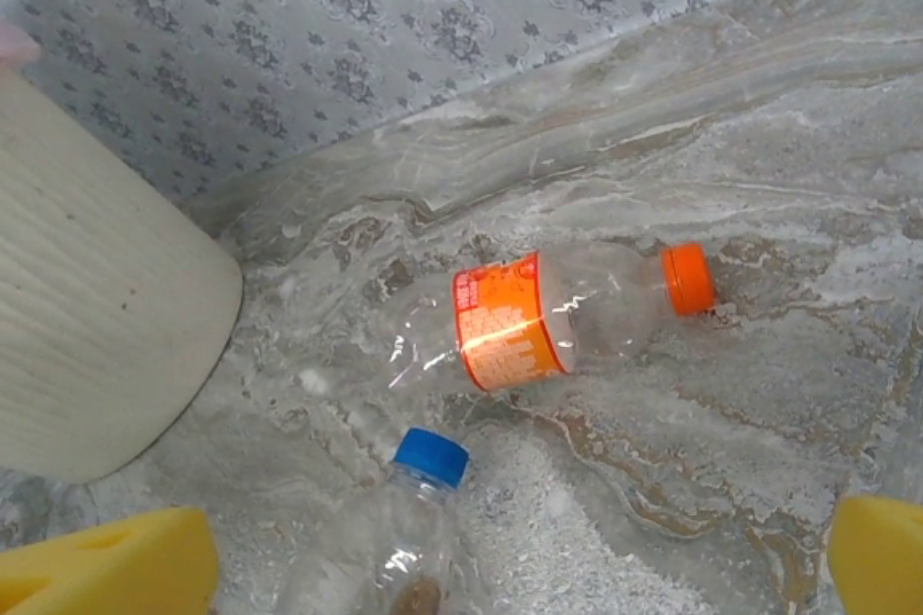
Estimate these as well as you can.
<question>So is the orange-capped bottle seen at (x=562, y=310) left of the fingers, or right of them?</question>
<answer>Pretty sure it's right.</answer>
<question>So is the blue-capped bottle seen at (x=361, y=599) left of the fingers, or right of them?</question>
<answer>Pretty sure it's left.</answer>
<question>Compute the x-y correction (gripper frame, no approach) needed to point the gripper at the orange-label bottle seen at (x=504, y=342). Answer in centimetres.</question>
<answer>Move the gripper 1 cm left and 6 cm down.</answer>
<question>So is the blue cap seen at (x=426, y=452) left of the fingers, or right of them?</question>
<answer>Pretty sure it's left.</answer>
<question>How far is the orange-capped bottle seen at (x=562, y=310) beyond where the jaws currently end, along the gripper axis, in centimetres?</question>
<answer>Looks like 17 cm.</answer>
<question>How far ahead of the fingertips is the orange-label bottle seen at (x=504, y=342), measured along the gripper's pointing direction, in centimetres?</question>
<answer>Estimated 17 cm.</answer>
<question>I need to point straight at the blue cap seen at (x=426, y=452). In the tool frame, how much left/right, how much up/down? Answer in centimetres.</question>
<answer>To line the gripper up with the blue cap seen at (x=426, y=452) in its own frame, it should move 4 cm left and 10 cm down.</answer>
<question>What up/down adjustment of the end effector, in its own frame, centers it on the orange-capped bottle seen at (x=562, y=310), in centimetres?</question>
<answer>Go 5 cm down.</answer>
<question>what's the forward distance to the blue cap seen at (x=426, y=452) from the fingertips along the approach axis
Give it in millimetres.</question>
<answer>The blue cap seen at (x=426, y=452): 140 mm.</answer>
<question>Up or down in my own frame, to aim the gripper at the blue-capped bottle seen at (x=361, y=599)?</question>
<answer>For pointing at the blue-capped bottle seen at (x=361, y=599), the required vertical shift in the gripper's own frame is down.</answer>
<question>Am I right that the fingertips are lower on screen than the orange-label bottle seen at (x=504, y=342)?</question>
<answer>Yes.</answer>
